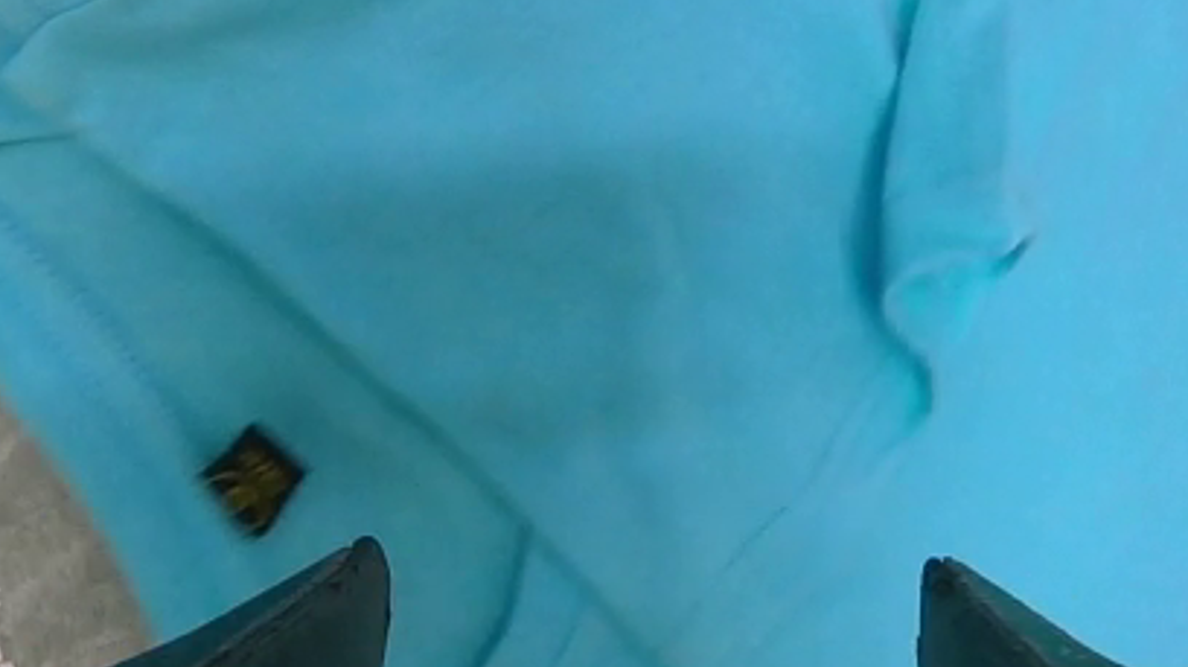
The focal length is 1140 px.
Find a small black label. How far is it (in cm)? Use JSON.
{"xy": [254, 479], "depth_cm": 21.4}
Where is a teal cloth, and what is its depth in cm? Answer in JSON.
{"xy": [729, 182], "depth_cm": 24.8}
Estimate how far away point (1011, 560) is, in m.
0.307
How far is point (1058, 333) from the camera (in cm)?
30.1
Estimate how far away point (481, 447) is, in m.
0.233
